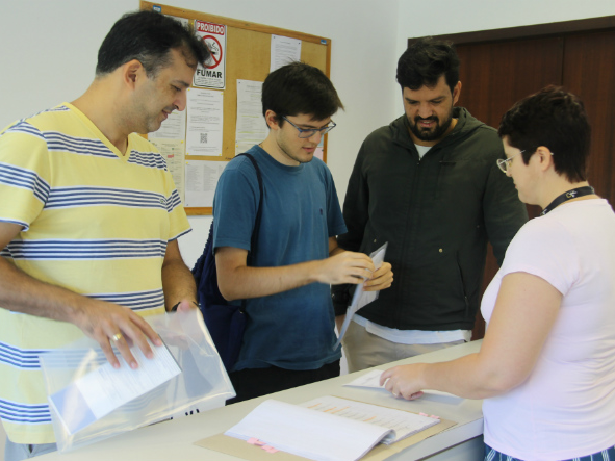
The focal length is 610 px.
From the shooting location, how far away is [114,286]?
133cm

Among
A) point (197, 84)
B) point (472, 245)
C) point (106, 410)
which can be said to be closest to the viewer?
point (106, 410)

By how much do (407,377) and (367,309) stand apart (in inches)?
29.5

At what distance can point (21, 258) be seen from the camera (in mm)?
1237

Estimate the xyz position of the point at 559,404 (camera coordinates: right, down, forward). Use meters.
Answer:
(0.49, 0.34, 1.21)

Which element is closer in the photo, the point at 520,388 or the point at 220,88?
the point at 520,388

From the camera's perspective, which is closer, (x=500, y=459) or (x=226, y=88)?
(x=500, y=459)

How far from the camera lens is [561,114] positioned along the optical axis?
1276 mm

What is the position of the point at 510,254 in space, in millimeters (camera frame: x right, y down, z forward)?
(392, 46, 1193)

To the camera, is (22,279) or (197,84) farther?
(197,84)

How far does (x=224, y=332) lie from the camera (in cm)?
172

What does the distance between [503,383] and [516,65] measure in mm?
2915

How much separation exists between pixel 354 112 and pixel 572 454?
291 centimetres

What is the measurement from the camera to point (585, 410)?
1219mm

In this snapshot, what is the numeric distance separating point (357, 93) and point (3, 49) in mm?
2102

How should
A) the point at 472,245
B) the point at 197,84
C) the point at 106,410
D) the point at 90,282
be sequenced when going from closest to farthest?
the point at 106,410 → the point at 90,282 → the point at 472,245 → the point at 197,84

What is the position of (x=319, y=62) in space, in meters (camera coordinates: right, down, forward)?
(0.07, -0.98, 3.59)

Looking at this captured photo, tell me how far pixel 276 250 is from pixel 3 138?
2.65 ft

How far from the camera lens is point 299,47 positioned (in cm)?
346

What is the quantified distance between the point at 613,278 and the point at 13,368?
1.21m

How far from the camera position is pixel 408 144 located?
2.14m

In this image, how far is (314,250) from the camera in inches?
74.1

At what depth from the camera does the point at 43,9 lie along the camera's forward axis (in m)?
2.54
